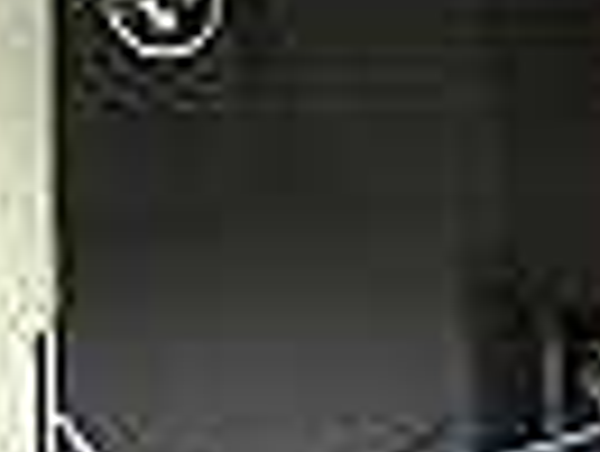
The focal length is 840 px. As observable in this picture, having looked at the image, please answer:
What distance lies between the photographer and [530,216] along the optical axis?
0.46 meters

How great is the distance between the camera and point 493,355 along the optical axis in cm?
40.8

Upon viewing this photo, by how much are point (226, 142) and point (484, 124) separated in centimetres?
13.5

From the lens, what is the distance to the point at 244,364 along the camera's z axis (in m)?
0.42

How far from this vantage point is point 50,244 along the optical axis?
43.2 cm

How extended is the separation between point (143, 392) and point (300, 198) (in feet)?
0.38

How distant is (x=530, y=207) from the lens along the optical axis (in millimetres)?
463

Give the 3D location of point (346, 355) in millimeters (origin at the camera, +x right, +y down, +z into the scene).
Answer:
(24, 63, 419)

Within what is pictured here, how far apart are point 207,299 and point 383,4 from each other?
0.592 ft

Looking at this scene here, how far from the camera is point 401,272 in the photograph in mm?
426

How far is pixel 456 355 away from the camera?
0.41m

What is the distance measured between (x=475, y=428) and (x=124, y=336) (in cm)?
17.2

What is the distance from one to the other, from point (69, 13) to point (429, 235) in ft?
0.68

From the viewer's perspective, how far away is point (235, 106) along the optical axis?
0.44 metres

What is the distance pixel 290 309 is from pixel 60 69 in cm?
16.0

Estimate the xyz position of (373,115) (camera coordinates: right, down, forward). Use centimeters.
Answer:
(3.9, -5.9, 44.1)

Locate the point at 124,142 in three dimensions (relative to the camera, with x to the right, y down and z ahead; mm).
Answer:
(-82, -41, 433)

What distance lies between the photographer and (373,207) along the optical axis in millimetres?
433
